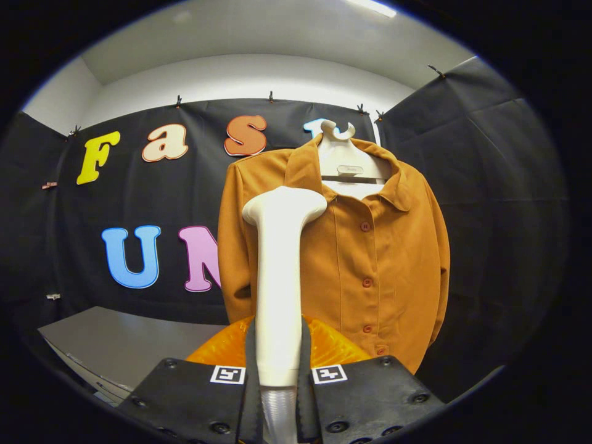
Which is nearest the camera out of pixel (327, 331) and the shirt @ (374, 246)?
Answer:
Pixel (327, 331) is closest.
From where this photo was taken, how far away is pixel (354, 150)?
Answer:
Around 34.9 centimetres.
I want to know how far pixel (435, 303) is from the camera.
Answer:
29.8 centimetres.
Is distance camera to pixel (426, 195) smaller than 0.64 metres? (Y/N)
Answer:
Y
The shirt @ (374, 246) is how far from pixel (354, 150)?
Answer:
About 20.6 centimetres.
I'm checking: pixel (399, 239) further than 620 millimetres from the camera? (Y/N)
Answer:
N
